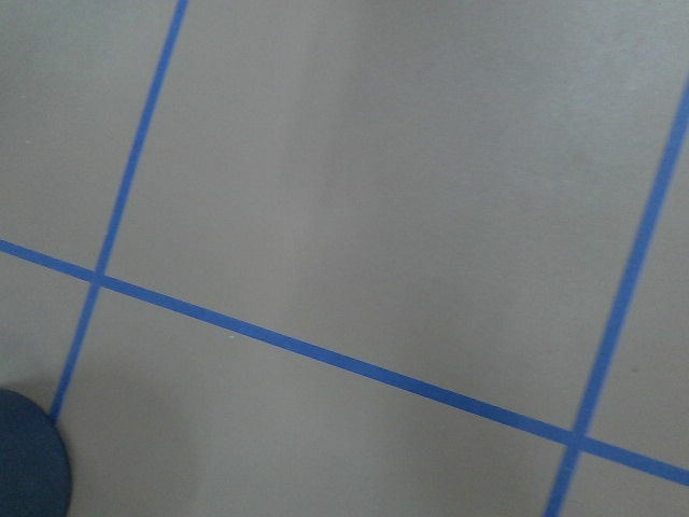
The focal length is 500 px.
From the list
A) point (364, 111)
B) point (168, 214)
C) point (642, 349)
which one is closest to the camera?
point (642, 349)

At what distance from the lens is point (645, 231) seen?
13.23 inches

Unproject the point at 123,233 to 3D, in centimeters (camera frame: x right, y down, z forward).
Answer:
(-18.8, -2.0, 42.2)

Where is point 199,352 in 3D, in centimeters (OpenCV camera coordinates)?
(-11.7, 7.7, 40.0)

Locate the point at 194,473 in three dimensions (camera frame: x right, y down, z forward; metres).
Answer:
(-0.119, 0.172, 0.394)

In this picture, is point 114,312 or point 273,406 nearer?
point 273,406

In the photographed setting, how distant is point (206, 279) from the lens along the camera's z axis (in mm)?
403

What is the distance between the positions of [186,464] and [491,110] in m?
0.361

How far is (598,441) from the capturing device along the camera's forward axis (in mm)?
334

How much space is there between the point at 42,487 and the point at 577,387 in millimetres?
417

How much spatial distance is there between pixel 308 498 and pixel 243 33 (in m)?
0.371

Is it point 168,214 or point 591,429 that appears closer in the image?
point 591,429

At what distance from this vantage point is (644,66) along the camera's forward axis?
1.126 ft

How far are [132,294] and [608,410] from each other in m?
0.372

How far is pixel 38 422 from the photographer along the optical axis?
416 mm

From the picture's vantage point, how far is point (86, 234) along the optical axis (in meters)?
0.429

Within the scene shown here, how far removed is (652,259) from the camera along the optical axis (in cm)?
33.4

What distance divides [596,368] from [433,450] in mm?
126

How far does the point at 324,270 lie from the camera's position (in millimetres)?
382

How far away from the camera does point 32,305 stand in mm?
436

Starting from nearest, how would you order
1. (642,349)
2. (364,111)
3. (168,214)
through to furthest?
(642,349) → (364,111) → (168,214)

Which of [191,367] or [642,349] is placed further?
[191,367]

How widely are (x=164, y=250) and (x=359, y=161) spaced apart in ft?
0.583
